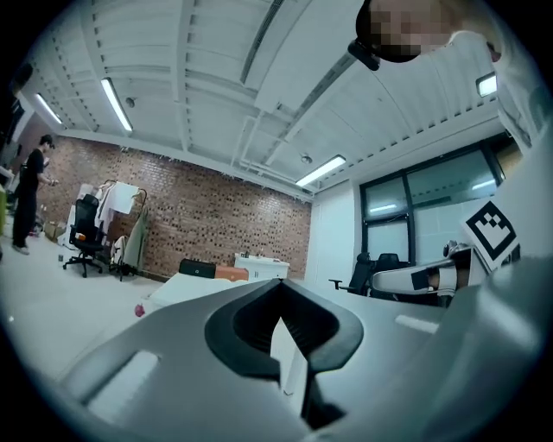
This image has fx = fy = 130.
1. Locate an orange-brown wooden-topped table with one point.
I don't see an orange-brown wooden-topped table.
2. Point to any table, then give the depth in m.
(186, 287), 0.52 m
